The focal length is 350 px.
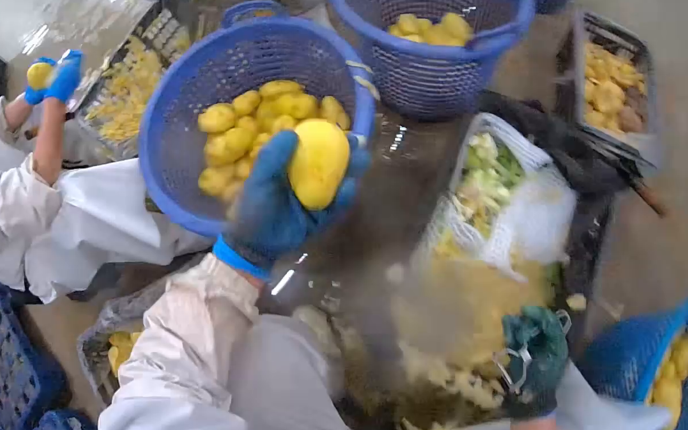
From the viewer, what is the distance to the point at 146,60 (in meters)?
0.803

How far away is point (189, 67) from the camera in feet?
2.167

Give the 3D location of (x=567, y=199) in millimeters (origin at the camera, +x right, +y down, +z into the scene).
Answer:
(423, -15, 567)

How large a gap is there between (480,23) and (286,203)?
851mm

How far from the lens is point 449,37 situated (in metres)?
0.908

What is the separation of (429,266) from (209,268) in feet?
1.420

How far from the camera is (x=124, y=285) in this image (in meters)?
1.001

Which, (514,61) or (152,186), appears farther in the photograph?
(514,61)

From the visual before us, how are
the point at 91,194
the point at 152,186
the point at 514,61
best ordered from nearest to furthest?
the point at 91,194, the point at 152,186, the point at 514,61

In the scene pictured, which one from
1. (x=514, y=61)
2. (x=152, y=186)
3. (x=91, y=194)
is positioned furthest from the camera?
(x=514, y=61)

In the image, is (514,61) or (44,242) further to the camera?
(514,61)

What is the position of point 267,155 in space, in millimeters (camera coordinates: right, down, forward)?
(-73, -57, 331)

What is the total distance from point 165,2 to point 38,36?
840.0 centimetres

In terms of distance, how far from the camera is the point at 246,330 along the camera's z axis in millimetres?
356

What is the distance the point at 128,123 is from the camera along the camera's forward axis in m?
0.787

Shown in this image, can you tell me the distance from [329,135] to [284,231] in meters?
0.107

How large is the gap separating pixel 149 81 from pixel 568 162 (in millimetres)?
1045

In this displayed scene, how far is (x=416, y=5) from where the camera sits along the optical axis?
86.4 centimetres

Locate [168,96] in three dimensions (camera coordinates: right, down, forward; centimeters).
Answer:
(-36.4, -24.5, 64.5)

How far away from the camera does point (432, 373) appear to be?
1.589 feet

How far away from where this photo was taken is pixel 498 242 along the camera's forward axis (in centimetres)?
58.4

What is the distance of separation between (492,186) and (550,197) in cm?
11.9
